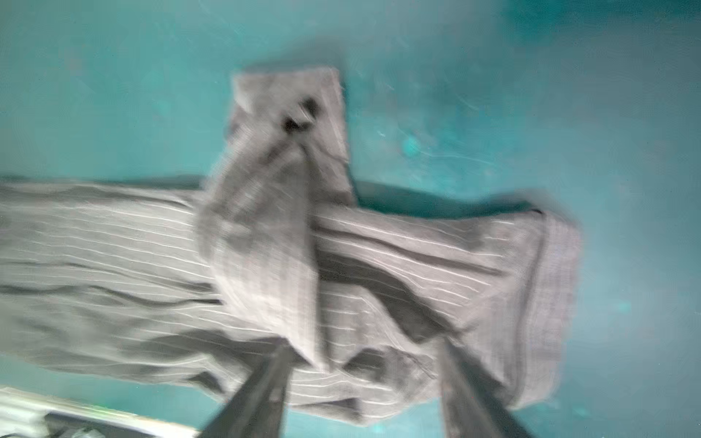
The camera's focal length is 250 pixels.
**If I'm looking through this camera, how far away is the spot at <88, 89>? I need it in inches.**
10.0 in

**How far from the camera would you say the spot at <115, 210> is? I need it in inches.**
10.9 in

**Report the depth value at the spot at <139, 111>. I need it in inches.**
9.7 in

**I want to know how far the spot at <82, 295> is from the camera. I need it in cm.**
30.6 cm

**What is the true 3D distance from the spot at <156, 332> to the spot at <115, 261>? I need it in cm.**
9.2 cm

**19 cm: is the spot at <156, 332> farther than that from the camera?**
Yes

